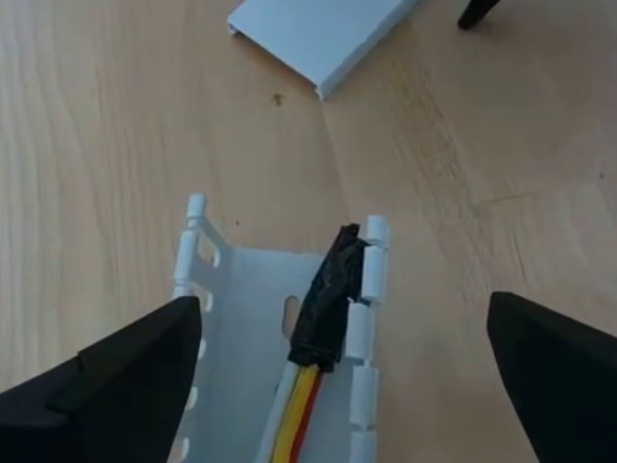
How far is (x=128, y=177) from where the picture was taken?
176 millimetres

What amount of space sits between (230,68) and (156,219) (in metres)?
0.07

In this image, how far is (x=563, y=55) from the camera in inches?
7.08

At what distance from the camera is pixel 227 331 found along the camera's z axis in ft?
0.51

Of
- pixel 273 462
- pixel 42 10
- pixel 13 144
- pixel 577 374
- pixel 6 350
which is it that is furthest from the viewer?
pixel 42 10

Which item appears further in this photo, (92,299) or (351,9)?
(351,9)

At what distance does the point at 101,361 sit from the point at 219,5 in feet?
0.57

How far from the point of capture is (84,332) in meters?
0.16

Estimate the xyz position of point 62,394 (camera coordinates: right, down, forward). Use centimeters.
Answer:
(-3.2, 2.2, 6.0)

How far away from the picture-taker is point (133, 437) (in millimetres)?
71

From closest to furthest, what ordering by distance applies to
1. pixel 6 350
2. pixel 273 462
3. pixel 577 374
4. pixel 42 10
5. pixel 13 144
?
pixel 577 374
pixel 273 462
pixel 6 350
pixel 13 144
pixel 42 10

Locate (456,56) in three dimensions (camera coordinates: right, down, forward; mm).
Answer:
(58, -68, 183)

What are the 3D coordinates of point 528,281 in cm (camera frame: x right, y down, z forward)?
(7.3, 1.6, 15.4)

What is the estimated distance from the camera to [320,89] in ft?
0.58

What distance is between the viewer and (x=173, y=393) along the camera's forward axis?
86 millimetres

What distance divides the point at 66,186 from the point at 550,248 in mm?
177

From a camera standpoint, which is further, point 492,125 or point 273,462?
point 492,125

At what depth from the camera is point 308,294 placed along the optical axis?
14.2 cm

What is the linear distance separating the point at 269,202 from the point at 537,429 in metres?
0.11

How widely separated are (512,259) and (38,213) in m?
0.17

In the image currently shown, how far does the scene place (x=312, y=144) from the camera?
175 millimetres

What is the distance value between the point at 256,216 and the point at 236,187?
14 mm

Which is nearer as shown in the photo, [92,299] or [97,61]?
[92,299]
